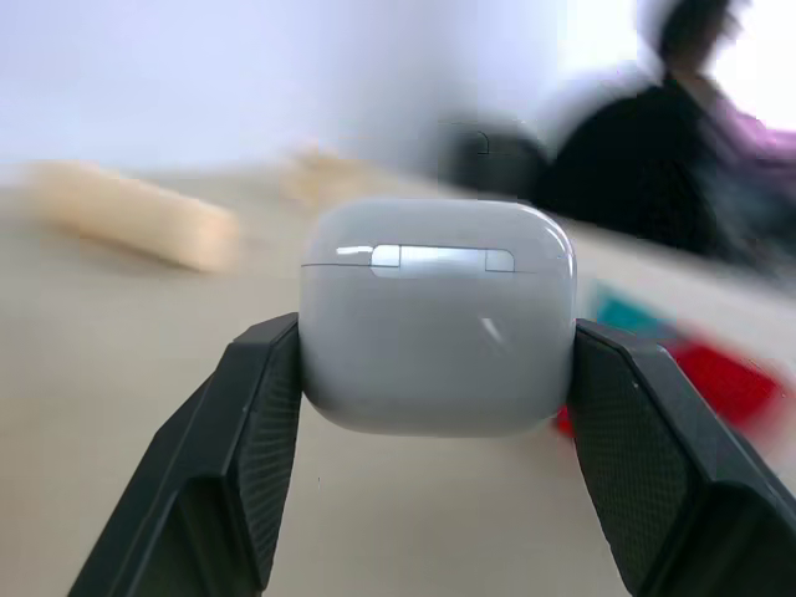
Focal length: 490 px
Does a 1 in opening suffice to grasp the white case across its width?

no

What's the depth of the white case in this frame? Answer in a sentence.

I'd estimate 3.4 in.

